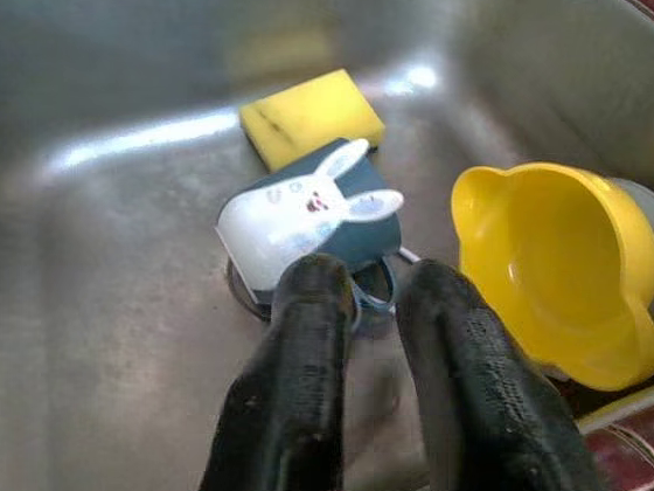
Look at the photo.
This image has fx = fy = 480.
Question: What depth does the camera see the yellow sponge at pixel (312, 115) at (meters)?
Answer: The camera is 0.340 meters from the yellow sponge at pixel (312, 115).

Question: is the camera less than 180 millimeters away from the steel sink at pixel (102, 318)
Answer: No

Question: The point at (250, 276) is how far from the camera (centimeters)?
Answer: The depth is 25.1 centimeters.

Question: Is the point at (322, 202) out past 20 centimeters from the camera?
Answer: Yes

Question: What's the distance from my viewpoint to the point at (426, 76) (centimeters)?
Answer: I'd estimate 37.2 centimeters.

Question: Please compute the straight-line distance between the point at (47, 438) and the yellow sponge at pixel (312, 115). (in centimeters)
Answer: They're about 25.5 centimeters apart.

